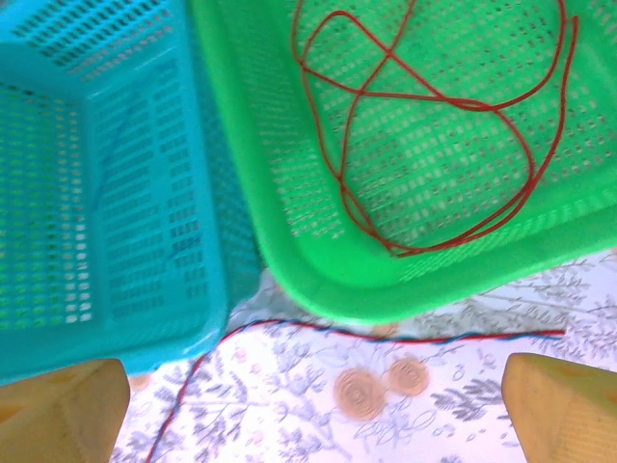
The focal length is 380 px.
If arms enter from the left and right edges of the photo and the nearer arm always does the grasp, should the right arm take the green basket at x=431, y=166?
Yes.
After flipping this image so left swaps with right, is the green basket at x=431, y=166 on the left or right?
Left.
